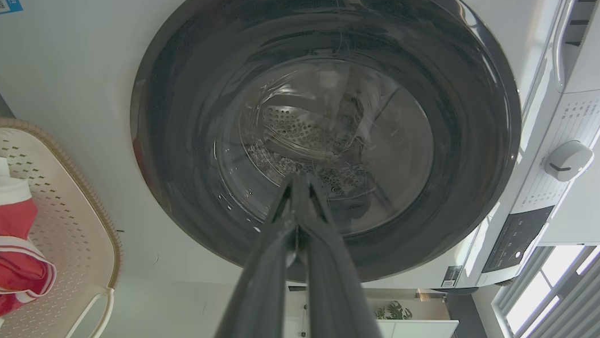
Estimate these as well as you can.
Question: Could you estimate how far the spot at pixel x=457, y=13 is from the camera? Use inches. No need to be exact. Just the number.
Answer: 10

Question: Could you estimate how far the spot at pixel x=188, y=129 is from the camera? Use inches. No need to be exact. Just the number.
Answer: 14

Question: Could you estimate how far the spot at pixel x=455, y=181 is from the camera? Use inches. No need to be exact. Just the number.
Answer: 15

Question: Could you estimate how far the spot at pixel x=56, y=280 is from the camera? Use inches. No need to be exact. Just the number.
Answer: 17

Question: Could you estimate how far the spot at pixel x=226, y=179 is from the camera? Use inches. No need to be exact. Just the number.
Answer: 17

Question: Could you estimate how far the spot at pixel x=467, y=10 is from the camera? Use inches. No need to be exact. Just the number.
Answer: 10

